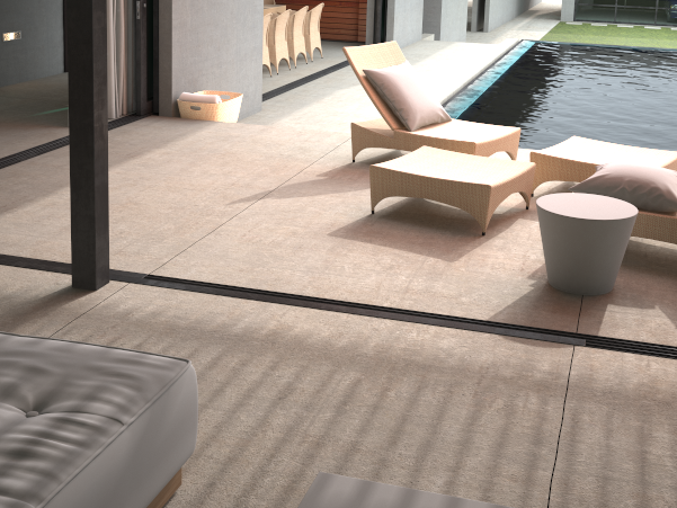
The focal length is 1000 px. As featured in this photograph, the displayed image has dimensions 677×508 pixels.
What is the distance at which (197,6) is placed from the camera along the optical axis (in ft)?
28.9

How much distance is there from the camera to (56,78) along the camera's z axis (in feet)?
34.1

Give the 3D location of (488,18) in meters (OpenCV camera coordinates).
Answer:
(4.09, -6.39, 26.53)

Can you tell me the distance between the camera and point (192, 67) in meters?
8.87

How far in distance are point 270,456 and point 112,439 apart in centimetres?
82

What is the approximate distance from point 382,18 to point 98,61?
1247cm

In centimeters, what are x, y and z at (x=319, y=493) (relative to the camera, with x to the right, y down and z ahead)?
(-5, 59, 257)

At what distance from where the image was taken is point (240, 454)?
3.24 meters

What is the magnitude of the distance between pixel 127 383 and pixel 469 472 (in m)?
1.10

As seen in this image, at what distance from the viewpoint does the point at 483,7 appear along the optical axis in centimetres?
2775

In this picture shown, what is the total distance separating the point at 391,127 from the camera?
6911 mm

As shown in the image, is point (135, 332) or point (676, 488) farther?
point (135, 332)

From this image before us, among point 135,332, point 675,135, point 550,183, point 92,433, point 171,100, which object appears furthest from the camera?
point 675,135

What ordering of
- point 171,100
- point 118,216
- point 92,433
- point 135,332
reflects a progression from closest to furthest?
1. point 92,433
2. point 135,332
3. point 118,216
4. point 171,100

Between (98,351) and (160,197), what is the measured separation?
3.27m

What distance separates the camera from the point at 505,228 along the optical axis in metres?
5.73

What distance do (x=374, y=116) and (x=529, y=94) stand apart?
2806 mm

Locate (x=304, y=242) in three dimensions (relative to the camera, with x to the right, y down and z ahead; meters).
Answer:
(-0.18, -0.06, 5.36)

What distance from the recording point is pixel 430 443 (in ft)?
10.9

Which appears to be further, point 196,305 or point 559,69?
point 559,69

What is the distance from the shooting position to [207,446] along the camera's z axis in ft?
10.7

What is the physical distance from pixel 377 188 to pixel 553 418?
2.56 m

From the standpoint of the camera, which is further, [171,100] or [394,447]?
[171,100]
